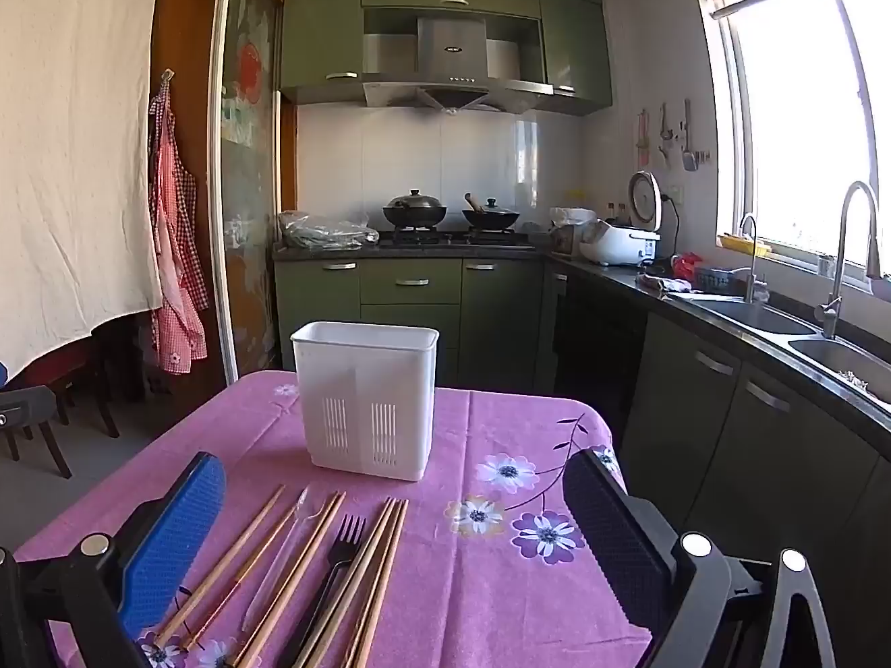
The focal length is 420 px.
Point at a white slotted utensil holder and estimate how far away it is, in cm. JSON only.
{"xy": [369, 398], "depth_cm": 41.2}
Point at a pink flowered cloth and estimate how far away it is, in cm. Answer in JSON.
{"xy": [494, 607], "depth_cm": 27.5}
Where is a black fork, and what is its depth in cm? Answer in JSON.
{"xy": [325, 580], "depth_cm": 30.3}
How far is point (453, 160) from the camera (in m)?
2.216
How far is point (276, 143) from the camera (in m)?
1.890
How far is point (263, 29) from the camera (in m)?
1.464
